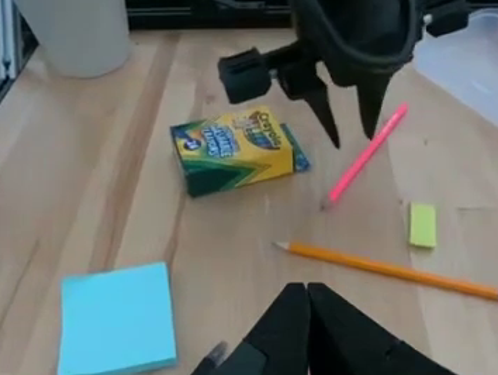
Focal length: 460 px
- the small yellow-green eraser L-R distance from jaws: right by 0.121 m
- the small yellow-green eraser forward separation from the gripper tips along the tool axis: 0.250 m
